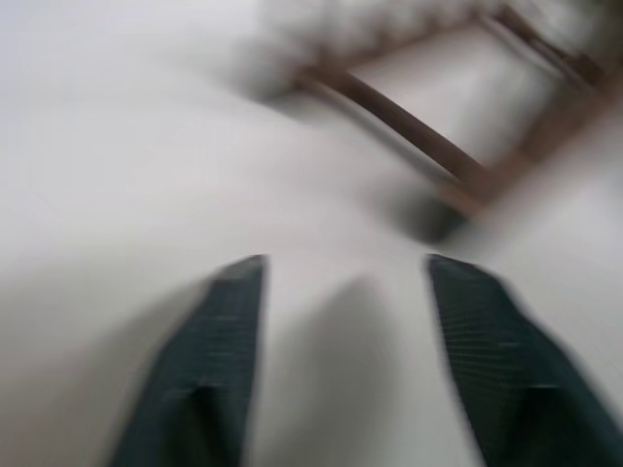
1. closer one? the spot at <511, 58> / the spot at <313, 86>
spot at <313, 86>
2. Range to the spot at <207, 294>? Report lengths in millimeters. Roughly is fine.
76
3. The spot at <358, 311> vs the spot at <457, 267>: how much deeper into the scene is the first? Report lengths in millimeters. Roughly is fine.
28
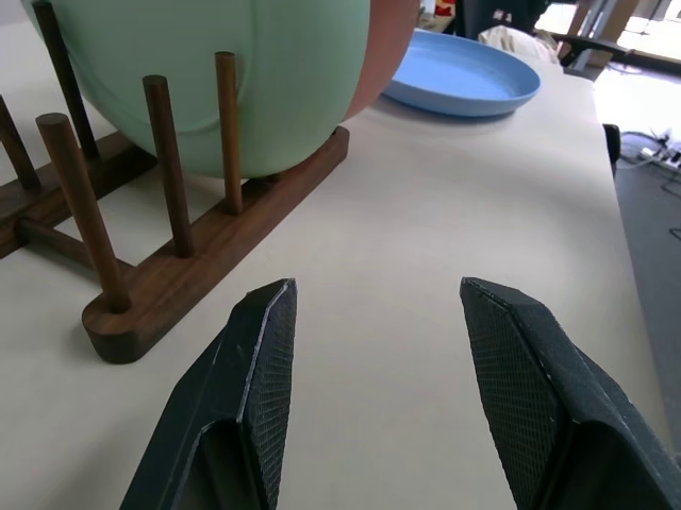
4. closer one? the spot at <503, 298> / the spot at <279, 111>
spot at <503, 298>
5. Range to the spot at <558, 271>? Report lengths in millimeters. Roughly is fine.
247
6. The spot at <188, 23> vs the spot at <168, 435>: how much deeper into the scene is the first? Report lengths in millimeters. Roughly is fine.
108
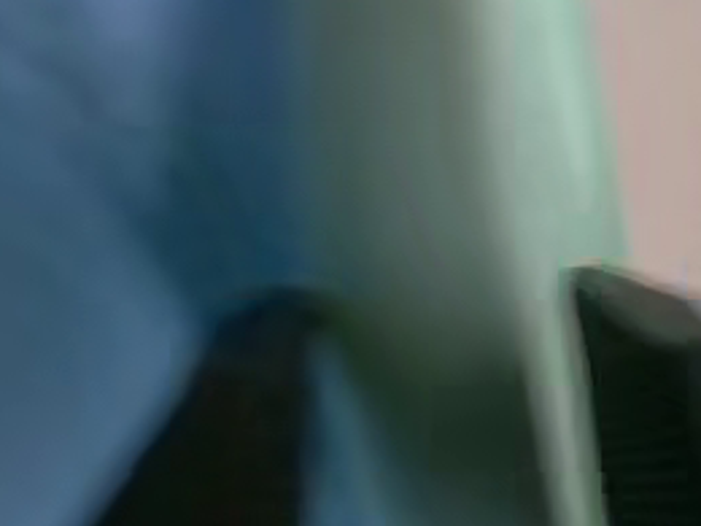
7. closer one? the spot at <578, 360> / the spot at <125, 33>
spot at <578, 360>
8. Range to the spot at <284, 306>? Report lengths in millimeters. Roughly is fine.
84
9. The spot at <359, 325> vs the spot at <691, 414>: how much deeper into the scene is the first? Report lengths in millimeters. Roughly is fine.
20
